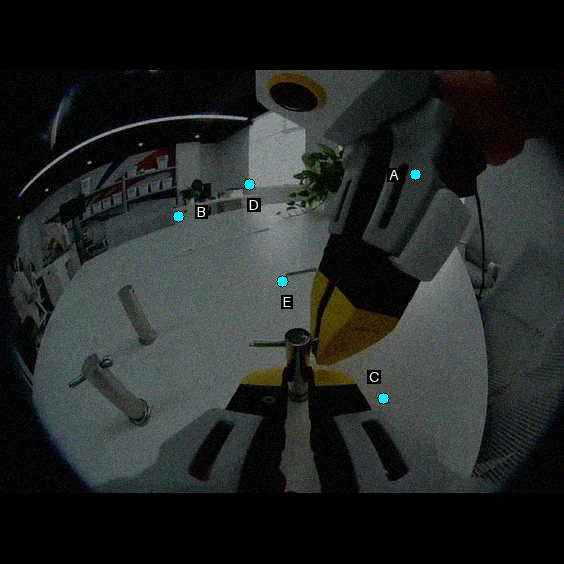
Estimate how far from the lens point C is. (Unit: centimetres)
11.2 cm
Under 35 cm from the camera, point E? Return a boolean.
true
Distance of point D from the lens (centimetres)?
377.5 cm
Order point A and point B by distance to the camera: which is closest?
point A
